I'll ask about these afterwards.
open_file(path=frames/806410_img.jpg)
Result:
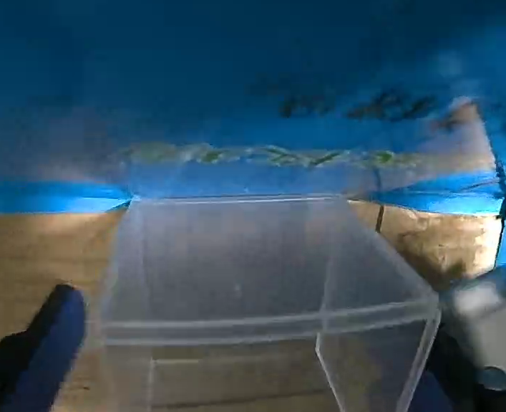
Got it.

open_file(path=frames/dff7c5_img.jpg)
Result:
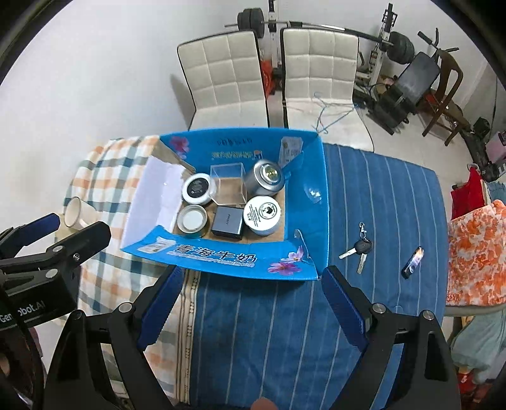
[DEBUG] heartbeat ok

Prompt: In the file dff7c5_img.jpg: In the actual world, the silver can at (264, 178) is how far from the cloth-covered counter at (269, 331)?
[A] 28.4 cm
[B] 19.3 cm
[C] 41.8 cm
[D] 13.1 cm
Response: A

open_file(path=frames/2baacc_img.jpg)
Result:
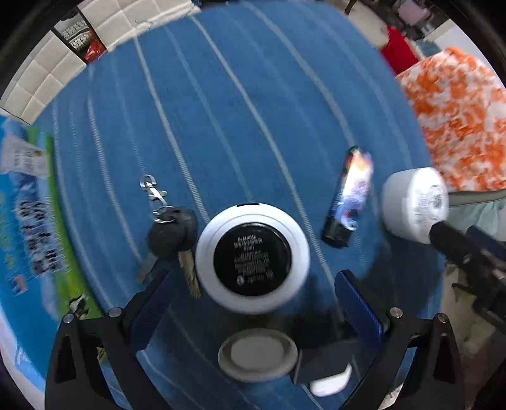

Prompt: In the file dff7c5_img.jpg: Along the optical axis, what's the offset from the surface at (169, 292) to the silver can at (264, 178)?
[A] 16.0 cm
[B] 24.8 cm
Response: B

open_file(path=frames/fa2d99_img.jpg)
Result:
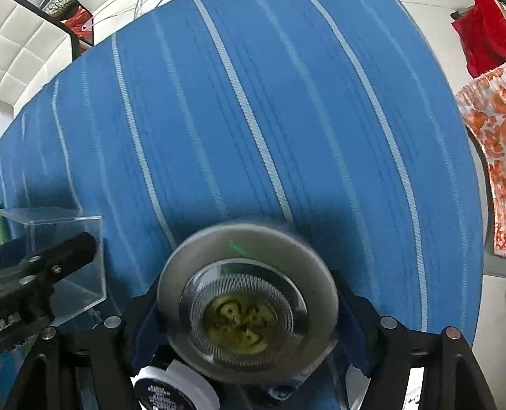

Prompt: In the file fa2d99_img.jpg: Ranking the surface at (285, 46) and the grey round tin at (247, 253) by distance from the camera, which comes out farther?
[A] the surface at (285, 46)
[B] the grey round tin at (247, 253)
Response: A

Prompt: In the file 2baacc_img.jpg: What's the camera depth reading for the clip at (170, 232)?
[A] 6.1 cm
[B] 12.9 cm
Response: B

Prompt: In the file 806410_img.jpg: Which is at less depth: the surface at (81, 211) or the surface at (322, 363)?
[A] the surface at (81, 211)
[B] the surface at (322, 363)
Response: A

